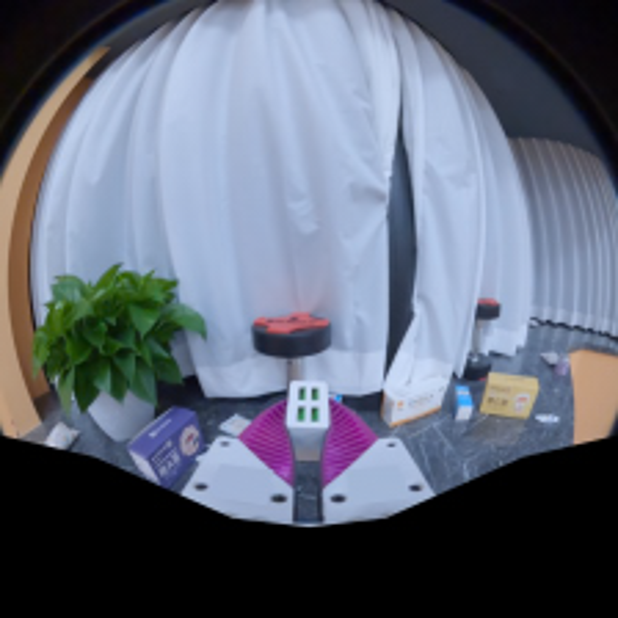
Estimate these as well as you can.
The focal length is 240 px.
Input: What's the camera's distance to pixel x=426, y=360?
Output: 22.7 inches
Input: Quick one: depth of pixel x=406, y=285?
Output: 21.7 inches
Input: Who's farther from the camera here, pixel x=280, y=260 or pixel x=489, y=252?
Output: Pixel x=489, y=252
